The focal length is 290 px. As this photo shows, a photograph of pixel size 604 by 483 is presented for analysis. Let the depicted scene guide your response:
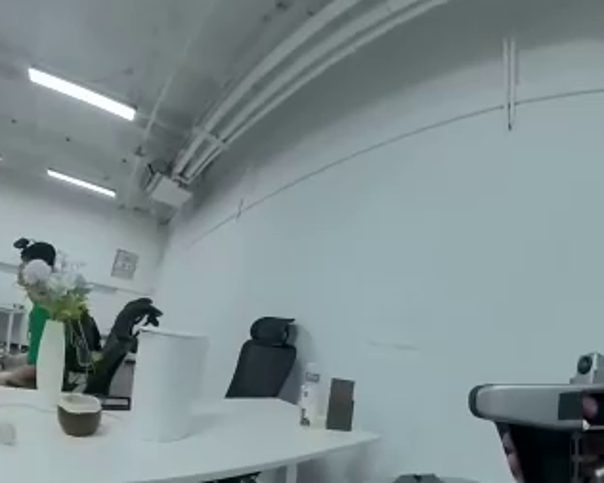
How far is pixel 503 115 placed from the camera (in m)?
1.09

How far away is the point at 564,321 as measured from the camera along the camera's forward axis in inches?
23.46

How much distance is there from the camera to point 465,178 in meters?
1.12

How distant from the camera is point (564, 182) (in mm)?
763

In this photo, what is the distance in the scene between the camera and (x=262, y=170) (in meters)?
3.00

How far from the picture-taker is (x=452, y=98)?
1380 mm

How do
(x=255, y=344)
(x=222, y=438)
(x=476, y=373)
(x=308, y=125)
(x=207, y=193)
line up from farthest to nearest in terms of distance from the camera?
1. (x=207, y=193)
2. (x=308, y=125)
3. (x=255, y=344)
4. (x=476, y=373)
5. (x=222, y=438)

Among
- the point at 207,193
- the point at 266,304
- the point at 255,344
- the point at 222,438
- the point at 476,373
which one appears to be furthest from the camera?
the point at 207,193

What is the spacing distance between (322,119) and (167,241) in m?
4.99

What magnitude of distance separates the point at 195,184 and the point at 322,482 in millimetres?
4366

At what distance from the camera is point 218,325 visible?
2.66 meters

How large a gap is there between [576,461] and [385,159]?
1.62m

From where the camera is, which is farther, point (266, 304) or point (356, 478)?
point (266, 304)

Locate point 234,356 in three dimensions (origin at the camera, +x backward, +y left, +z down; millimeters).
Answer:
(-2235, 567, 852)

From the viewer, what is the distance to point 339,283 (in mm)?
1500

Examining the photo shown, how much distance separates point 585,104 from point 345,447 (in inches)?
60.33

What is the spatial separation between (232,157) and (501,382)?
4113 millimetres

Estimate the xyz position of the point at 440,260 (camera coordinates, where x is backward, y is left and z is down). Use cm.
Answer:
(-105.8, -53.3, 5.5)

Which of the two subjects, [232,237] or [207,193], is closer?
[232,237]

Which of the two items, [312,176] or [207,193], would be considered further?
[207,193]

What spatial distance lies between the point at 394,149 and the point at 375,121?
1.203ft

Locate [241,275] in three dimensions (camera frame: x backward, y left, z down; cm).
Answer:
(-255.0, 50.6, 27.3)

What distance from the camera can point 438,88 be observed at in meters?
1.50
